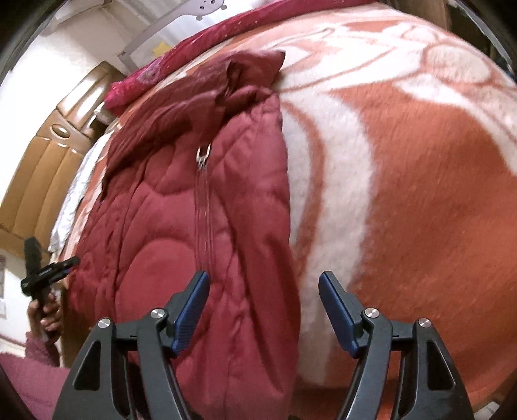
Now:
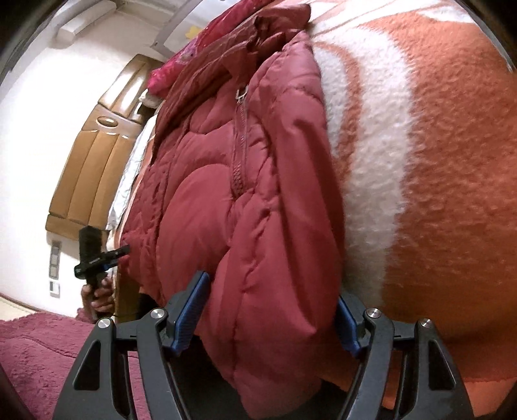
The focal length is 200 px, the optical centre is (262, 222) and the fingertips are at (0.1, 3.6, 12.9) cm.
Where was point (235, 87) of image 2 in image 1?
[197, 145]
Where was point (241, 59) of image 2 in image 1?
[208, 115]
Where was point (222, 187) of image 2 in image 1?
[189, 275]
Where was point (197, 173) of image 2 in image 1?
[159, 246]
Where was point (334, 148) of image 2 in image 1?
[293, 247]
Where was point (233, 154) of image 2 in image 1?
[197, 236]
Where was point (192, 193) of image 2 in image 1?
[157, 271]
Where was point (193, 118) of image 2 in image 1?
[149, 165]
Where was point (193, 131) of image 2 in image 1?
[148, 183]
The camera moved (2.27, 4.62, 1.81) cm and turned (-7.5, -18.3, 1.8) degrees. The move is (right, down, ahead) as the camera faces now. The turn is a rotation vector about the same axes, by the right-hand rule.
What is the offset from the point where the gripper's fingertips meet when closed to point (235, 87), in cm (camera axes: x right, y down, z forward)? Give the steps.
Same point in image 1: (197, 145)
Lens distortion: too large to triangulate
Depth ~ 21.0 cm
Right of the camera ~ -3.4 cm
Down from the camera ~ -17.1 cm
From the fingertips = (right, down, depth) - fingertips = (-3.4, -17.1, 21.0) - (0.1, 3.6, 12.9) = (-3.5, -20.7, 8.1) cm
Is that point where the fingertips would close? no
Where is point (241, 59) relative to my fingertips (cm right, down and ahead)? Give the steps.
Same point in image 1: (208, 115)
Lens distortion: too large to triangulate
Depth ~ 19.2 cm
Right of the camera ~ -2.7 cm
Down from the camera ~ -21.0 cm
From the fingertips = (right, down, depth) - fingertips = (-2.7, -21.0, 19.2) - (0.1, 3.6, 12.9) = (-2.8, -24.6, 6.3) cm
Is that point where the fingertips would close? no
